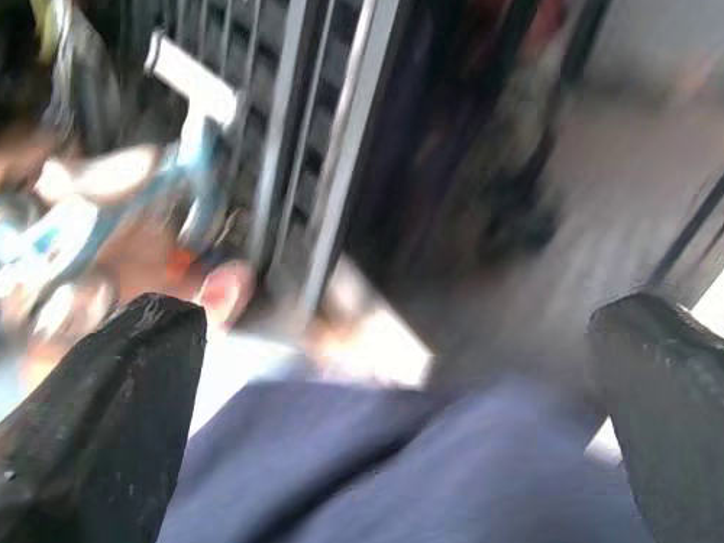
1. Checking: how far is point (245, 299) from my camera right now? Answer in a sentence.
The camera sees point (245, 299) at a depth of 1037 millimetres.
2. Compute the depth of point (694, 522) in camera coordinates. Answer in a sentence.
Seen from the camera, point (694, 522) lies at a depth of 75 millimetres.
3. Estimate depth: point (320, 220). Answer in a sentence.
In this image, the depth of point (320, 220) is roughly 1004 millimetres.
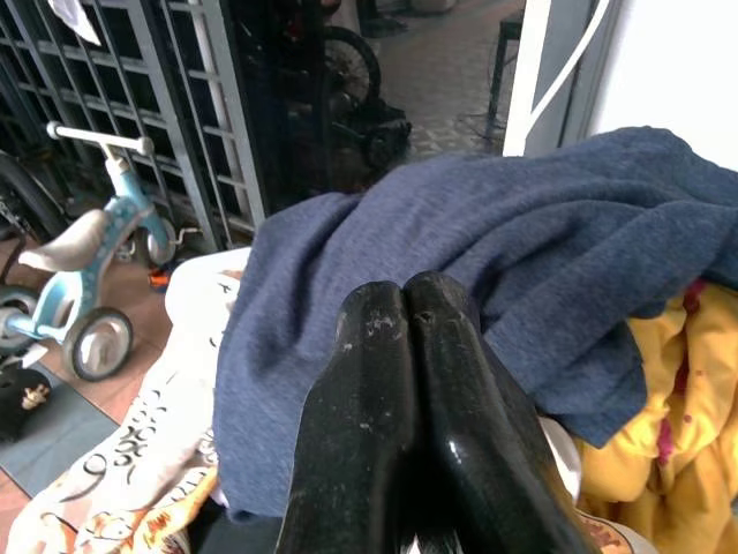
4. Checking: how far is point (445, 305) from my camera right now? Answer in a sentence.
The camera sees point (445, 305) at a depth of 80 millimetres.
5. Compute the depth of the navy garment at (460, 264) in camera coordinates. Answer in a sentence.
Seen from the camera, the navy garment at (460, 264) lies at a depth of 144 millimetres.
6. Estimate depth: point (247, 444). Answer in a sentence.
In this image, the depth of point (247, 444) is roughly 151 millimetres.
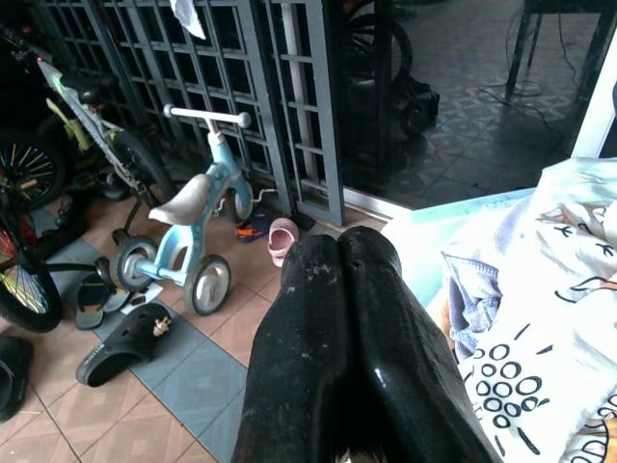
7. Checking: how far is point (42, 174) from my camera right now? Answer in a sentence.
The camera sees point (42, 174) at a depth of 1352 millimetres.
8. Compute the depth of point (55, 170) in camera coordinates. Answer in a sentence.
Seen from the camera, point (55, 170) lies at a depth of 1372 millimetres.
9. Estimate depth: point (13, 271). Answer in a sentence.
In this image, the depth of point (13, 271) is roughly 1016 millimetres.
